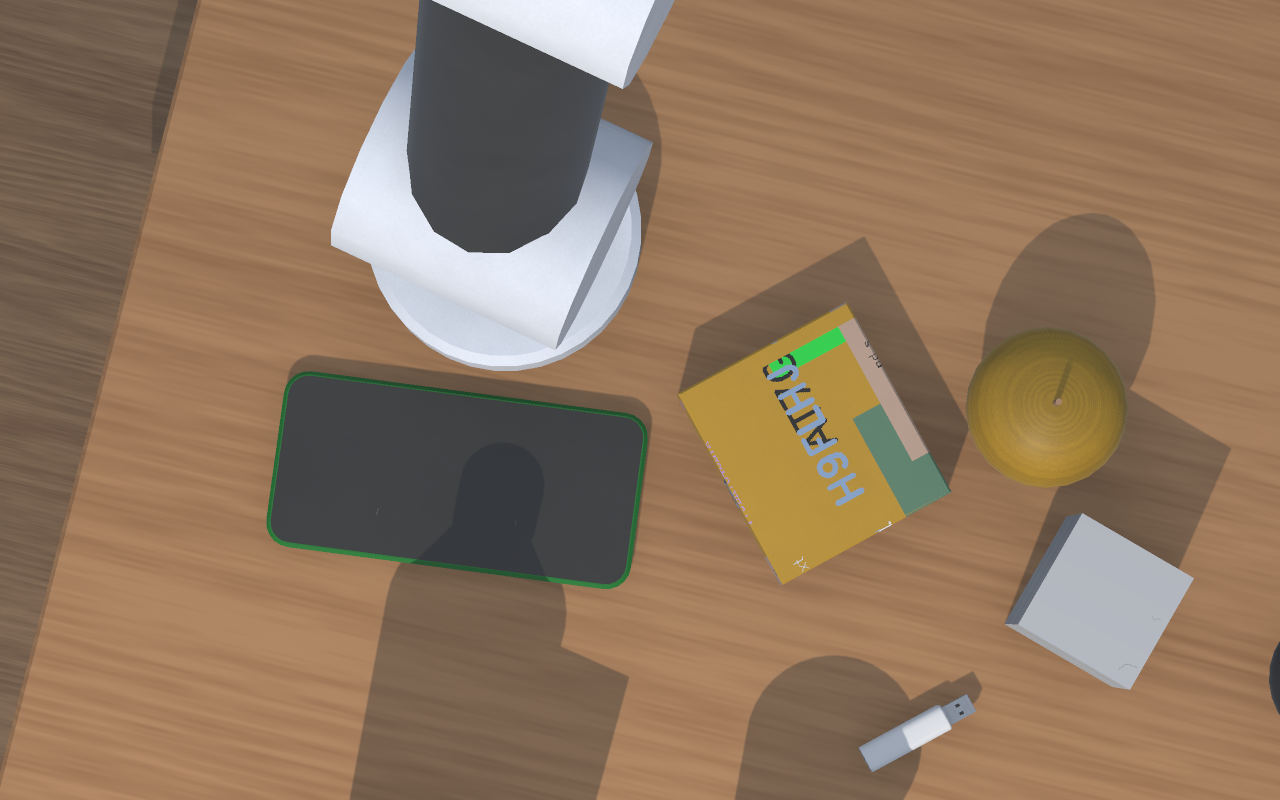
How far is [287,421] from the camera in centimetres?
142.5

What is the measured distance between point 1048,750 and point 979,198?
9.08 inches

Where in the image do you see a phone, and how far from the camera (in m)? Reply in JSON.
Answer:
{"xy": [457, 480], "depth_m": 1.424}

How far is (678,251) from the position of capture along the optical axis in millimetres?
1438

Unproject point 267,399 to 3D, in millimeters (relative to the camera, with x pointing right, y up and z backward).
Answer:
(-155, 0, -1434)

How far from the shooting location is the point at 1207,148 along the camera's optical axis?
1.441 metres

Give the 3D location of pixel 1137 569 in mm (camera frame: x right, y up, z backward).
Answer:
(199, -68, -1379)

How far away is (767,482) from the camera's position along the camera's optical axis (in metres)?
1.405

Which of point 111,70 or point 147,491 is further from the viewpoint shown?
point 111,70

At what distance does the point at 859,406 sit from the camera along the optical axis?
1.407 metres

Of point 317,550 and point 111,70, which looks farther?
point 111,70

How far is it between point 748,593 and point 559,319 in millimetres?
215

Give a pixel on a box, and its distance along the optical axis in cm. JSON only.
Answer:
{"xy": [813, 443], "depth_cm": 140.6}

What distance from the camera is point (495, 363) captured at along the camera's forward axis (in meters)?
1.403

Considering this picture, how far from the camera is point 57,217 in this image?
85.94 inches

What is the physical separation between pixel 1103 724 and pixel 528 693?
9.36 inches

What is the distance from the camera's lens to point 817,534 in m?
1.404
